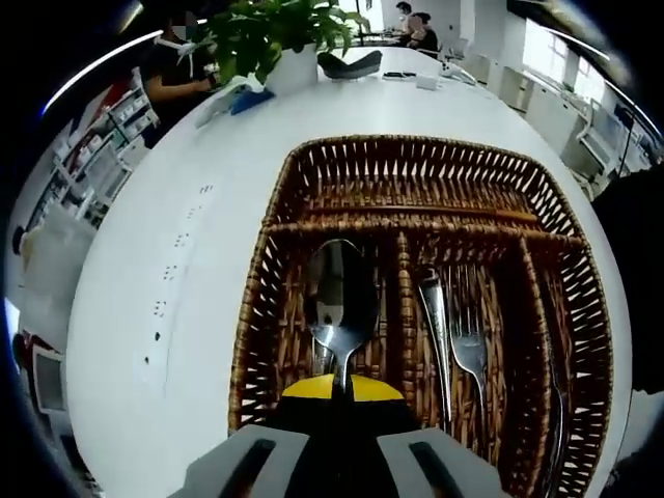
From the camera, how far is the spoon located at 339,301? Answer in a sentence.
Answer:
Along the camera's viewing axis, the spoon located at 339,301 is 12.3 centimeters out.
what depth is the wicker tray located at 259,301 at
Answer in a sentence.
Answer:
From where the picture was taken, the wicker tray located at 259,301 is about 11.9 centimeters away.
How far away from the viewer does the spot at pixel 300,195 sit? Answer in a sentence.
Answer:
From the lens, the spot at pixel 300,195 is about 18.1 centimeters away.
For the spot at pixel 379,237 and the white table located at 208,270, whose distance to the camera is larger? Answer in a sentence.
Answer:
From the camera's viewpoint, the farther of the spot at pixel 379,237 and the white table located at 208,270 is the white table located at 208,270.
